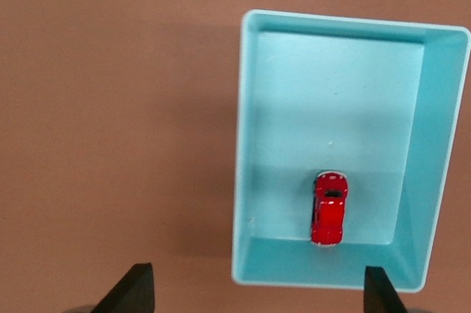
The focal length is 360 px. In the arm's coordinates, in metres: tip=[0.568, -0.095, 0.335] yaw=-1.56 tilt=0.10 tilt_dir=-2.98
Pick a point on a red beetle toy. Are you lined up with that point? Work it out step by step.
Red beetle toy: at (327, 208)
Going straight down, the gripper lands at: (271, 135)
Error right in the picture ≈ 0.071 m
Error up in the picture ≈ -0.088 m
Picture right, in the arm's axes = (cos(yaw), sin(yaw)) = (cos(-1.56), sin(-1.56)) = (0.011, -1.000)
Picture up, in the arm's axes = (-sin(yaw), cos(yaw)) = (1.000, 0.011)
Move = error right · picture right + error up · picture up = 0.071 · (0.011, -1.000) + (-0.088) · (1.000, 0.011) = (-0.087, -0.072) m
New position = tip + move = (0.568, -0.095) + (-0.087, -0.072) = (0.481, -0.167) m
Length of the move = √((-0.087)² + (-0.072)²) = 0.113 m
Lined up (within 0.02 m)? 0.113 ≥ 0.02, so no
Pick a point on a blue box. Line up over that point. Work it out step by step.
Blue box: at (352, 96)
Going straight down, the gripper lands at: (271, 135)
Error right in the picture ≈ 0.110 m
Error up in the picture ≈ 0.052 m
Picture right, in the arm's axes = (cos(yaw), sin(yaw)) = (cos(-1.56), sin(-1.56)) = (0.011, -1.000)
Picture up, in the arm's axes = (-sin(yaw), cos(yaw)) = (1.000, 0.011)
Move = error right · picture right + error up · picture up = 0.110 · (0.011, -1.000) + 0.052 · (1.000, 0.011) = (0.053, -0.109) m
New position = tip + move = (0.568, -0.095) + (0.053, -0.109) = (0.621, -0.204) m
Length of the move = √(0.053² + (-0.109)²) = 0.121 m
Lined up to begin with (within 0.02 m)? 0.121 ≥ 0.02, so no
